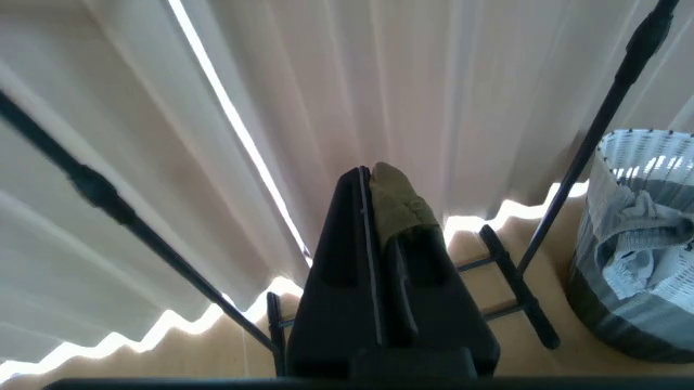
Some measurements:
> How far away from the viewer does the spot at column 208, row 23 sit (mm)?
457 millimetres
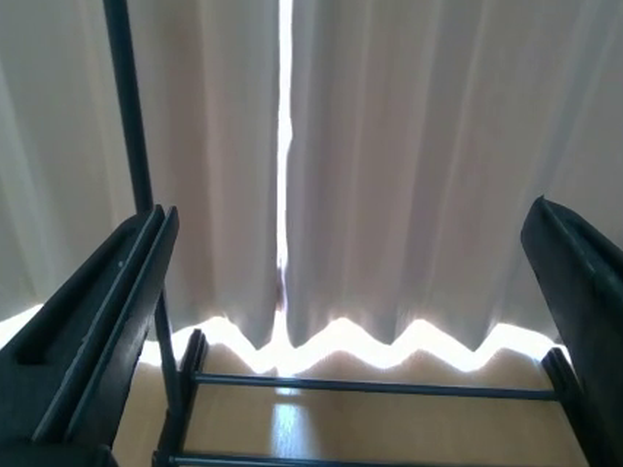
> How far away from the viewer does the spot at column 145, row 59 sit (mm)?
655 millimetres
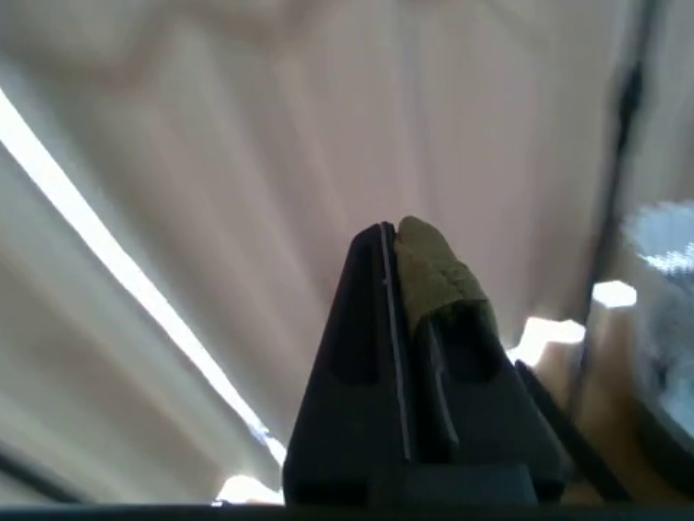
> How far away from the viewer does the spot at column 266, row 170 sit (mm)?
570 millimetres
